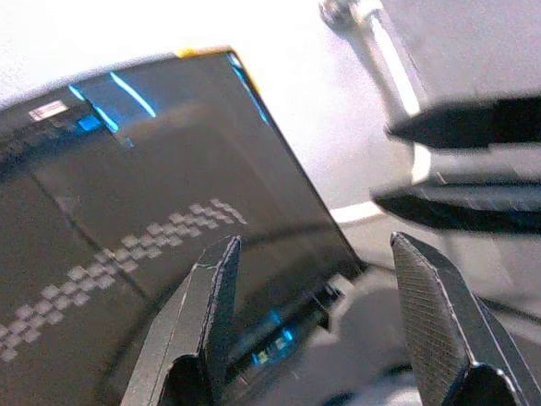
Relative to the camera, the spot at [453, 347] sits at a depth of 2.8 in.
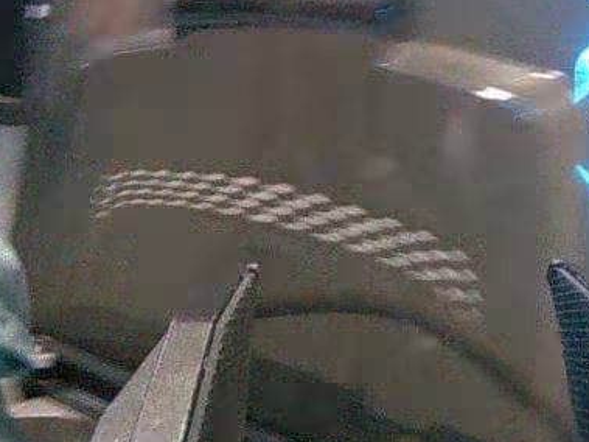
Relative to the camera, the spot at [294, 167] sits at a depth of 14.2 in.
